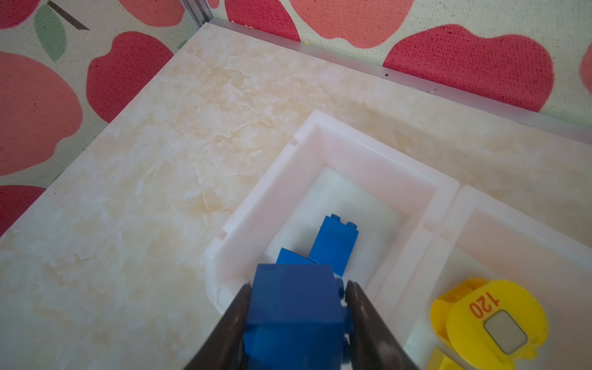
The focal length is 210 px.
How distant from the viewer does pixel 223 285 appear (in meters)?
0.18

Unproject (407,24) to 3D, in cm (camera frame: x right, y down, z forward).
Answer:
(13.2, -17.4, 25.1)

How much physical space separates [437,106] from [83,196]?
19.72 inches

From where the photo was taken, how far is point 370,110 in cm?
26.2

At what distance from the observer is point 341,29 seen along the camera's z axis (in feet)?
1.01

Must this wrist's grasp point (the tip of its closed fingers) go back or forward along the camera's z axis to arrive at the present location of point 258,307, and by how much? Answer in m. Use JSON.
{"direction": "back", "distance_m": 0.019}

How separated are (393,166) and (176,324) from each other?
10.07 inches

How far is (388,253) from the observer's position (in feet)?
0.65

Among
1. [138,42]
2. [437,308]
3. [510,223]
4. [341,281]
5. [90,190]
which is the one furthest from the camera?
[138,42]

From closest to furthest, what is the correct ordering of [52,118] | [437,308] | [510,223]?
[510,223] → [437,308] → [52,118]

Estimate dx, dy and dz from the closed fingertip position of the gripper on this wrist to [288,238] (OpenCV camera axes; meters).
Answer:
(-0.009, 0.012, 0.130)

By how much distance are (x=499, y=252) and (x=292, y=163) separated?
0.537ft

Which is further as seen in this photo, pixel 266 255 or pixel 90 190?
pixel 90 190

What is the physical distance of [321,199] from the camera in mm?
233

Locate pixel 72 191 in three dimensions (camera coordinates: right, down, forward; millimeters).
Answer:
(-347, 20, 318)

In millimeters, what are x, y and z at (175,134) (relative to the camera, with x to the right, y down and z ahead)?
(-188, -60, 318)

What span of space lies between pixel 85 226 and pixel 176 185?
0.14m

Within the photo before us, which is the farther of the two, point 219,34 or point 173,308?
point 219,34

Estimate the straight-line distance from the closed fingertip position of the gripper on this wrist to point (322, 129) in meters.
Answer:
0.13

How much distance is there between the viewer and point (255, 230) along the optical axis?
183 mm

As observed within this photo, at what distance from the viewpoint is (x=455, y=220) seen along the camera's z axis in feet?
0.42

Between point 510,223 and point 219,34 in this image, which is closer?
point 510,223

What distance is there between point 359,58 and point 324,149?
0.645 ft

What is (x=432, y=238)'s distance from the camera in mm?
127

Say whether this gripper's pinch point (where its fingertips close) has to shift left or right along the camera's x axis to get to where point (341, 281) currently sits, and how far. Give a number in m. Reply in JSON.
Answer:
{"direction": "right", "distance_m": 0.021}

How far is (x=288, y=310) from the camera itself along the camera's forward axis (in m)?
0.07
